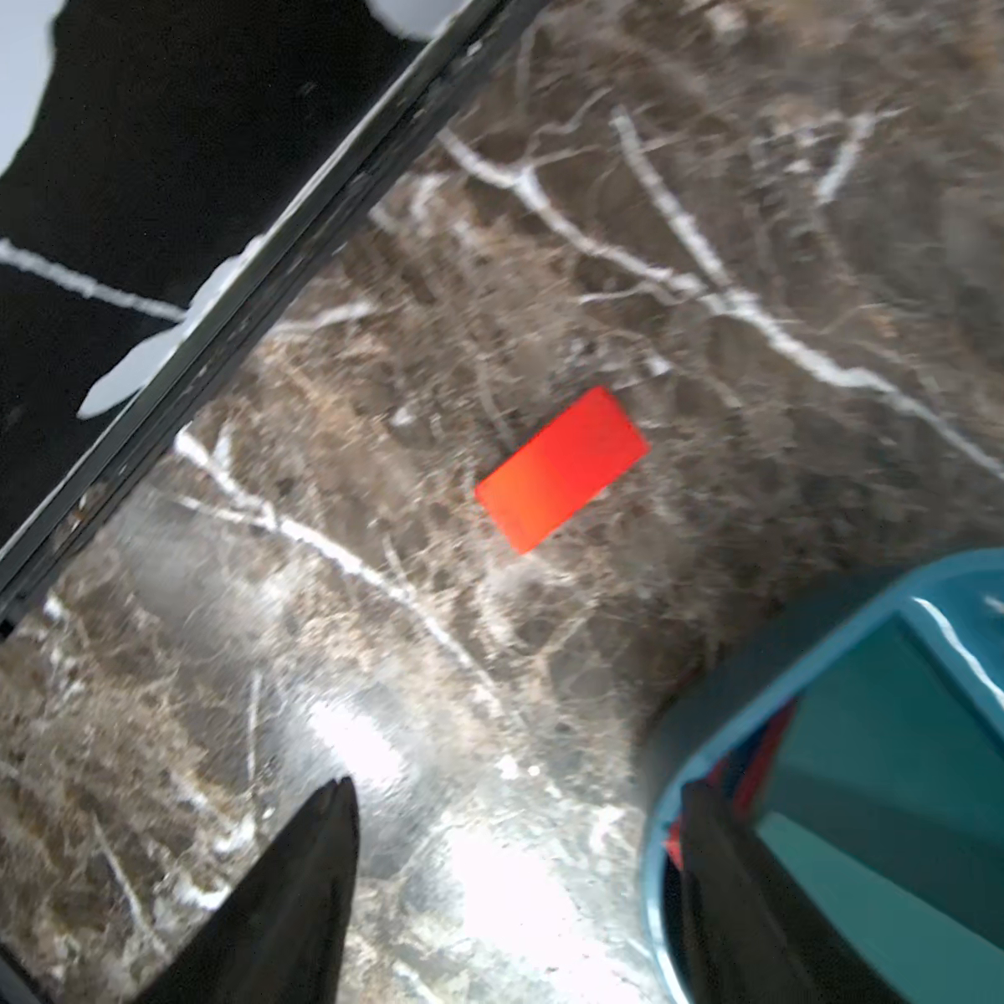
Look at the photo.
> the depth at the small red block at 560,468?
It's about 7.9 in away.
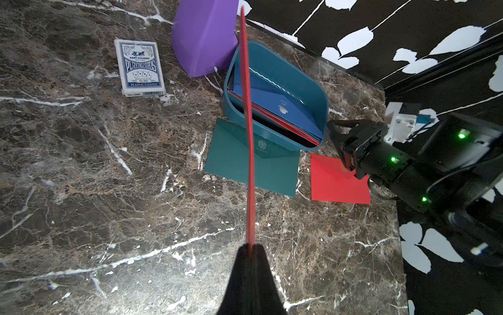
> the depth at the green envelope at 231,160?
It's about 14.5 in away.
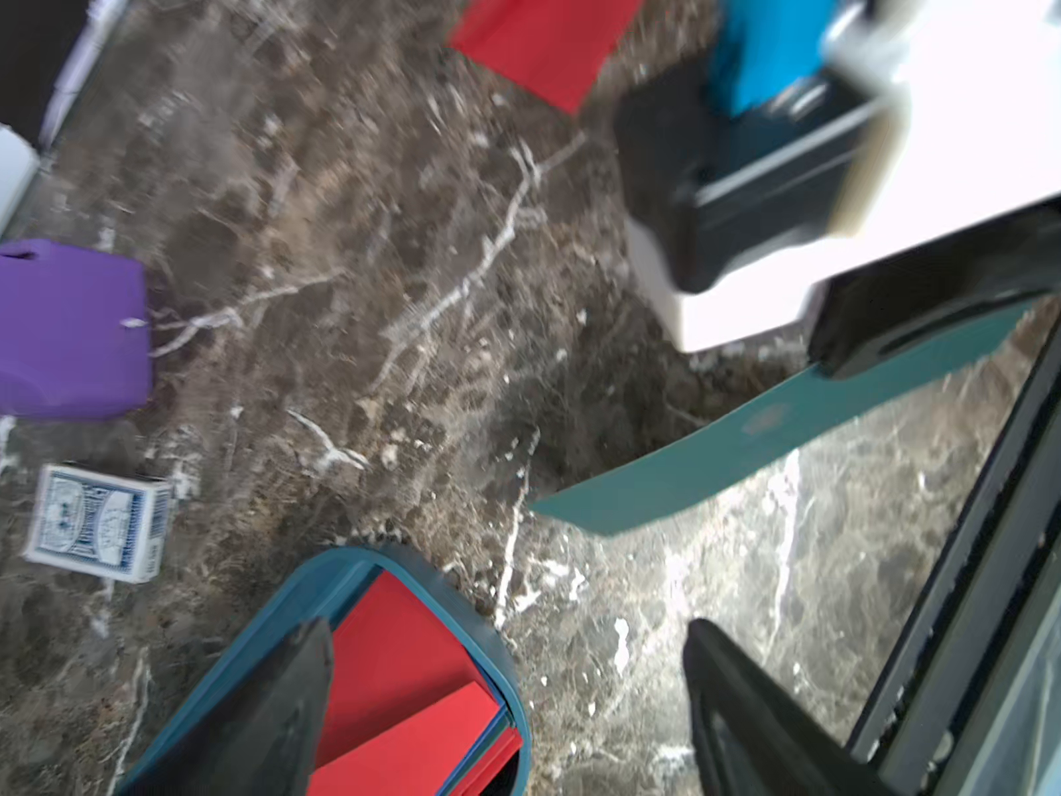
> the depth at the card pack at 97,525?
It's about 12.5 in away.
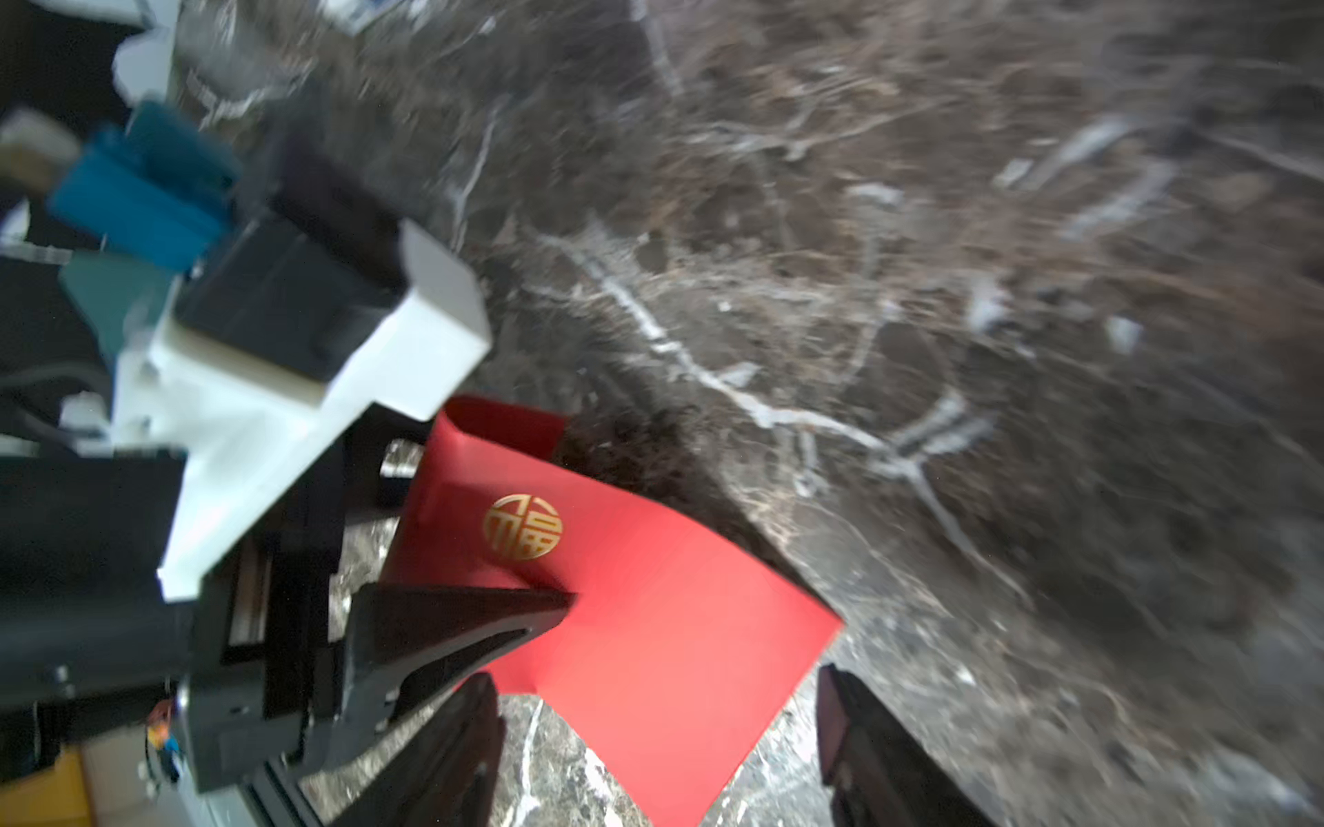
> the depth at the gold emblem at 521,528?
It's about 6.2 in away.
